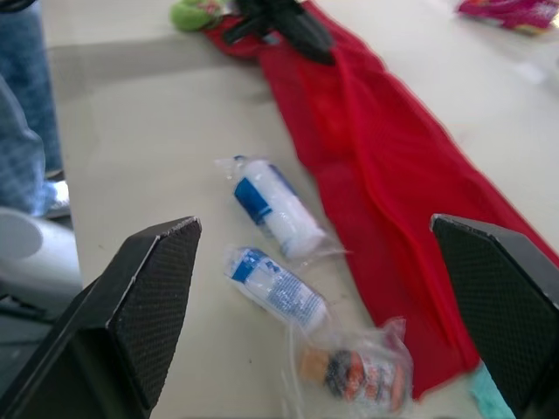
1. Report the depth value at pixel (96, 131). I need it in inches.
I'd say 12.1 in.
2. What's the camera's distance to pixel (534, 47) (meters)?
Somewhere near 0.501 m.
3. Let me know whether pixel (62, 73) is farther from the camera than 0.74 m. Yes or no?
No.
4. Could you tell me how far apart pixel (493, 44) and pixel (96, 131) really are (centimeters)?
Roughly 54.0 cm in a straight line.
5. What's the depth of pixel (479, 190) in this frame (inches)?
That's 11.9 in.
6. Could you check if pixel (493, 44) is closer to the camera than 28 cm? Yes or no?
No.
